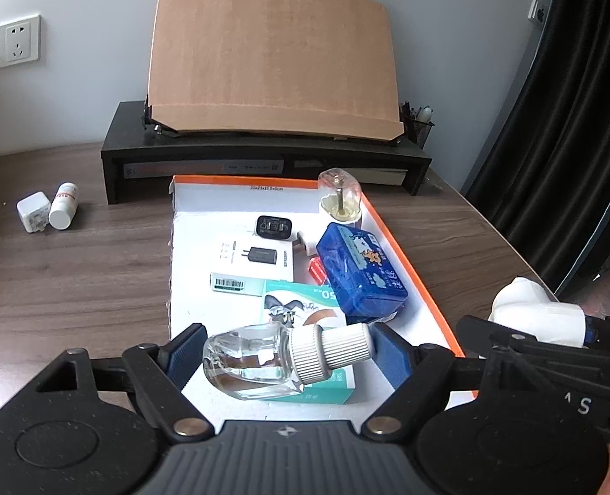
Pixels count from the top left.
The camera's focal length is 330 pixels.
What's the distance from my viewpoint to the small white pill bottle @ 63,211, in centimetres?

The small white pill bottle @ 63,211 sits about 28.5 centimetres away.

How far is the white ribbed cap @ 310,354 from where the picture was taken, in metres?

About 0.122 metres.

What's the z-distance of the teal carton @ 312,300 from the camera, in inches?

Looks like 10.5 inches.

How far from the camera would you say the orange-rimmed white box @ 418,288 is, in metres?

I'd say 0.291 metres.

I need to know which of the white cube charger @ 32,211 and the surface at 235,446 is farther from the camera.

The white cube charger @ 32,211 is further.

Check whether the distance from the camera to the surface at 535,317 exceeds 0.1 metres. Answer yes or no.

yes

